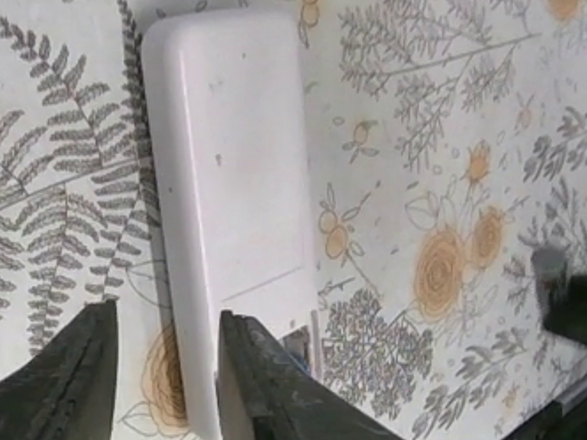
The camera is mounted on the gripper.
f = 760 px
Operator: How far does the spot at pixel (x=218, y=439) lie from the point of view of this shot?
A: 4.8 inches
B: 1.3 inches
C: 2.5 inches
D: 9.3 inches
Robot: D
Operator: What's the range from the camera to the spot at pixel (x=76, y=251)?
A: 8.1 inches
B: 5.1 inches
Robot: A
Operator: what is distance of the spot at pixel (x=517, y=265) to the camera
A: 1.7 inches
B: 7.7 inches
C: 3.7 inches
D: 16.0 inches
Robot: D
Operator: Give me the range from the camera to the spot at pixel (x=480, y=373).
A: 28.6 inches
B: 52.9 inches
C: 15.4 inches
Robot: C
Operator: For my depth test, please say which of the spot at pixel (x=396, y=124) and the spot at pixel (x=255, y=182) is the farther object.
A: the spot at pixel (x=255, y=182)
B: the spot at pixel (x=396, y=124)
Robot: B
